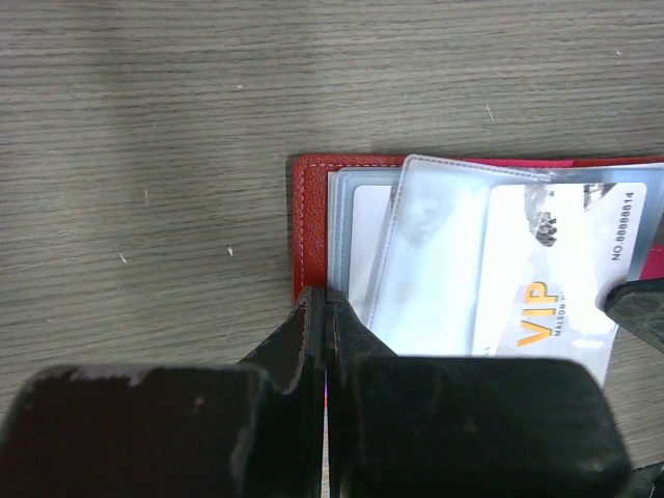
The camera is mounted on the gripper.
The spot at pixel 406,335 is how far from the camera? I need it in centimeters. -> 15.7 centimeters
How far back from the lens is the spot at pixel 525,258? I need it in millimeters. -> 152 millimeters
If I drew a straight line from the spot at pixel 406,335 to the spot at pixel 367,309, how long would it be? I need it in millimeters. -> 19 millimeters
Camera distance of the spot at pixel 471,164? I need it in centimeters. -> 14.2 centimeters
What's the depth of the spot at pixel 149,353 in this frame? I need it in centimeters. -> 14.7 centimeters
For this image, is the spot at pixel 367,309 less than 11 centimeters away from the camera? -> no
